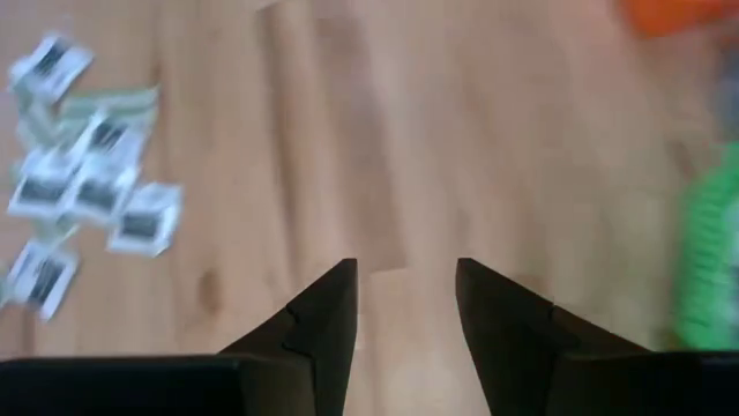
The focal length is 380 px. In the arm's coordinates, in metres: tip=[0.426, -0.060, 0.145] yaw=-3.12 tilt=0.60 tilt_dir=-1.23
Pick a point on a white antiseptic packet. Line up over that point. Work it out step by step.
White antiseptic packet: pixel (52, 67)
Spot straight below the gripper: (438, 280)
Offset right in the picture ≈ -0.336 m
Offset up in the picture ≈ 0.187 m
Picture right, in the arm's axes = (cos(yaw), sin(yaw)) = (cos(-3.12), sin(-3.12)) = (-1.000, -0.022)
Picture up, in the arm's axes = (-sin(yaw), cos(yaw)) = (0.022, -1.000)
Move = offset right × picture right + offset up × picture up = -0.336 × (-1.000, -0.022) + 0.187 × (0.022, -1.000) = (0.340, -0.180) m
Target = tip + move = (0.426, -0.060) + (0.340, -0.180) = (0.766, -0.240) m
Distance to move = √(0.340² + (-0.180)²) = 0.385 m
Lined up to begin with (within 0.02 m)? 0.385 ≥ 0.02, so no
